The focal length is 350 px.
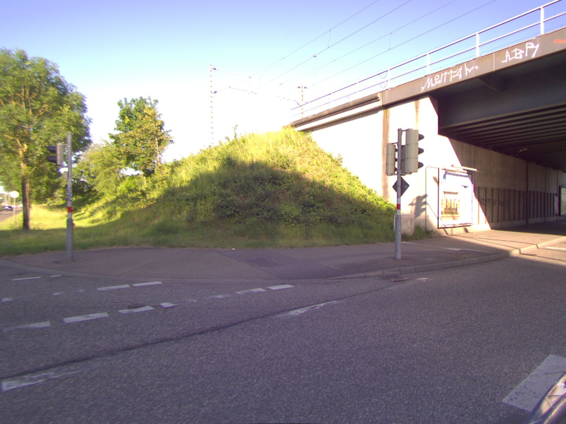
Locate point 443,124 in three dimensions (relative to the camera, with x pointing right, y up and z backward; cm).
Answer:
(774, 407, -1686)

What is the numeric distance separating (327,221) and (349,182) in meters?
4.67

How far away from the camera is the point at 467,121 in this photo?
16348mm

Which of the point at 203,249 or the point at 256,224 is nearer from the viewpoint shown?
the point at 203,249

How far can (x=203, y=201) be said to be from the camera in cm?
1563

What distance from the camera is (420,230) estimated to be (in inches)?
603

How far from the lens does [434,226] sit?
15.8 metres

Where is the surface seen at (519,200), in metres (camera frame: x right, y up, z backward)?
(16.04, 0.74, -23.79)

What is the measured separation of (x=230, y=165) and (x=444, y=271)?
13.7 m

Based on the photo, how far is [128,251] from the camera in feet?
36.8

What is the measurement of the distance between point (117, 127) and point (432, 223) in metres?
32.6

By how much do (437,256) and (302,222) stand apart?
5.25m

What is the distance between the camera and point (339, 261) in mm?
9211

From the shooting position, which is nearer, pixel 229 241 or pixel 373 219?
pixel 229 241

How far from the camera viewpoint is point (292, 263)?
30.0 ft

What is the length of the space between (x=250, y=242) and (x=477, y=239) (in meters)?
9.38

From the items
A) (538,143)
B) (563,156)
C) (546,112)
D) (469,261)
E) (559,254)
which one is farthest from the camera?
(563,156)

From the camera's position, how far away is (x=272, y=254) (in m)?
10.3

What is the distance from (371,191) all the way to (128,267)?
12784mm

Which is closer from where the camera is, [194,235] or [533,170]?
[194,235]

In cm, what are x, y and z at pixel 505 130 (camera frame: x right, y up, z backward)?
(1153, 409, -1814)

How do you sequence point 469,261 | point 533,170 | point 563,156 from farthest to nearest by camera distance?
point 563,156, point 533,170, point 469,261

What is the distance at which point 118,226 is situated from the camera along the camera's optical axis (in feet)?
56.1
